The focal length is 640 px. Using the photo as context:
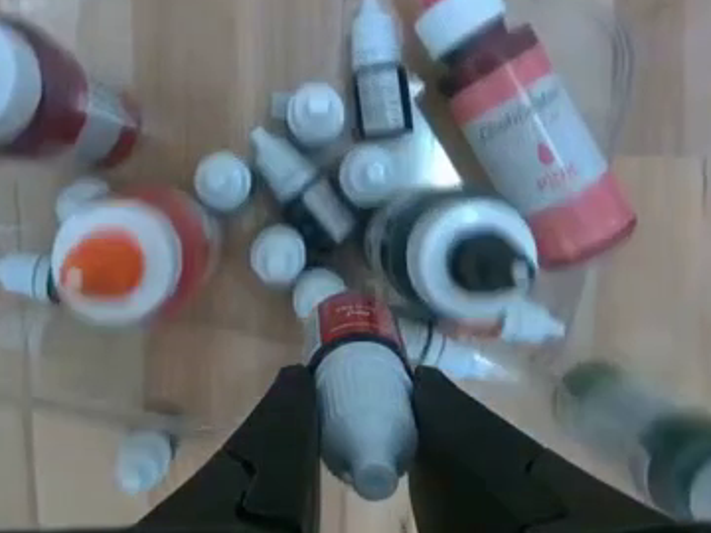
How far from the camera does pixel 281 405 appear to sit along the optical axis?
0.290 feet

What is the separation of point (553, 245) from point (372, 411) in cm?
14.0

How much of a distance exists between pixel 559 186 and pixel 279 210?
0.316 ft

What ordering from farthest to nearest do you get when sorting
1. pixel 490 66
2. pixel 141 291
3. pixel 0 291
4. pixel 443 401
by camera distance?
1. pixel 0 291
2. pixel 490 66
3. pixel 141 291
4. pixel 443 401

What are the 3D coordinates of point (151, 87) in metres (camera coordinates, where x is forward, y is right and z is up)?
(0.227, -0.074, 0.065)

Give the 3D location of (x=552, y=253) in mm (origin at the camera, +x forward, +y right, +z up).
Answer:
(217, 64, 4)

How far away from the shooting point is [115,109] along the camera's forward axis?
20.2cm

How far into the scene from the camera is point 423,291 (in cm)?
14.7

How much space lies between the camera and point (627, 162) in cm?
24.9

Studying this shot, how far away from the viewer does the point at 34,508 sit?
0.786ft

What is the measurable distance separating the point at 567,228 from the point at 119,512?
198 millimetres

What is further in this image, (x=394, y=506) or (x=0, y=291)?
(x=394, y=506)

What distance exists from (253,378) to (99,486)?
7.6cm

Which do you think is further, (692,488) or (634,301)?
(634,301)

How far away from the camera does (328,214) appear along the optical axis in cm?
21.2

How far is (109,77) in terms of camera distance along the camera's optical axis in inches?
8.85

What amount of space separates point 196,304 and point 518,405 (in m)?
0.132

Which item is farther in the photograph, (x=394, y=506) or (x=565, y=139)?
(x=394, y=506)

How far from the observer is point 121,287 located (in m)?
0.131

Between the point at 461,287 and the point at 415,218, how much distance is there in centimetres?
2.3

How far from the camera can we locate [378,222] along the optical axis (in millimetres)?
198

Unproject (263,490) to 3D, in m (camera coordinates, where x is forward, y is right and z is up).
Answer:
(0.064, -0.009, -0.023)

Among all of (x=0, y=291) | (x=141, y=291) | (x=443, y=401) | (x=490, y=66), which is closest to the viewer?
(x=443, y=401)
